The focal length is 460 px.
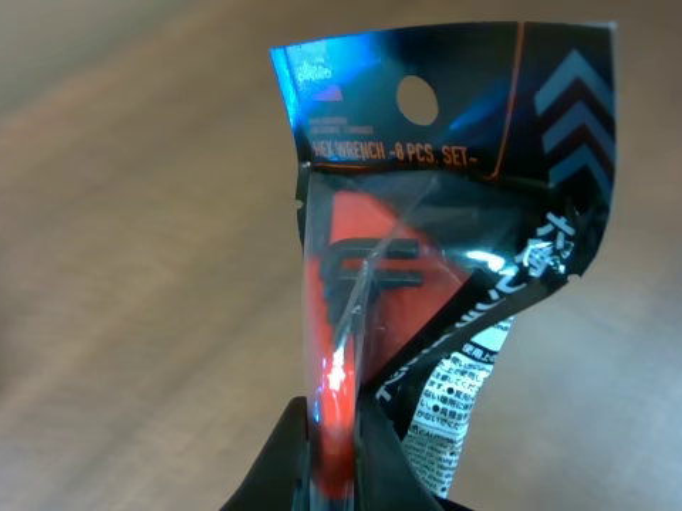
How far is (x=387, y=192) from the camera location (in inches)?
3.79

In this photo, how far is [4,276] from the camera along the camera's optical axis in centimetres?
25.1

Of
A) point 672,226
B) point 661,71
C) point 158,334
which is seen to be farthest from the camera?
point 661,71

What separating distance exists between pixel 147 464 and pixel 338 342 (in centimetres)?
17.2

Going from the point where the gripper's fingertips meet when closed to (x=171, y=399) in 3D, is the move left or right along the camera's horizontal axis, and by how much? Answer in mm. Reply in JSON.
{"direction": "left", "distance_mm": 81}

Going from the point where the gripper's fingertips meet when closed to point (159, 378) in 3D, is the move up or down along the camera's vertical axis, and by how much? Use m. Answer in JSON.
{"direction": "down", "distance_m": 0.027}

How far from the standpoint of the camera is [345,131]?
0.325 ft

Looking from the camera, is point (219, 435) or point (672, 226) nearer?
point (219, 435)

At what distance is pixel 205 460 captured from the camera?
0.211 m

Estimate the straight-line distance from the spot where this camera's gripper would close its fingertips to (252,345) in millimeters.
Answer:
149

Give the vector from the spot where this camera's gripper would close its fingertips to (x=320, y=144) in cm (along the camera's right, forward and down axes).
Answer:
(-0.3, 0.9, -5.9)

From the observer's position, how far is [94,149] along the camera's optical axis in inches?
11.57

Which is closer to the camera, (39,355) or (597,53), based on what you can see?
(597,53)

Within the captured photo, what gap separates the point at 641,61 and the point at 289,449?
40.9 centimetres

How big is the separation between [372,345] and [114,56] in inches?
13.55

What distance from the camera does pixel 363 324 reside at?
3.44 inches

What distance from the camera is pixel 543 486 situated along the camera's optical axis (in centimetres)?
21.1

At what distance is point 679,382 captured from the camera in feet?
0.774

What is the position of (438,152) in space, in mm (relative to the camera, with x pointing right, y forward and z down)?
(19, 90, -20)

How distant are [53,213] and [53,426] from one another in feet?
0.409

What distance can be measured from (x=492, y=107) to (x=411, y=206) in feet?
0.077

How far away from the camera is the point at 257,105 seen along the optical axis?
0.316 m

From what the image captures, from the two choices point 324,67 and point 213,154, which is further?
point 213,154

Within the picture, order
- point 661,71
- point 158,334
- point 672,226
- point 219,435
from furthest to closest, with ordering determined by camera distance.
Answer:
point 661,71 → point 672,226 → point 158,334 → point 219,435

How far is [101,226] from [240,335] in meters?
0.110

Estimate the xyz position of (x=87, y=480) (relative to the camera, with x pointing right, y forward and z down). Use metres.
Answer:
(-0.115, 0.205, 0.102)

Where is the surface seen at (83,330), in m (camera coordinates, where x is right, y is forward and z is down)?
(-0.135, 0.238, 0.039)
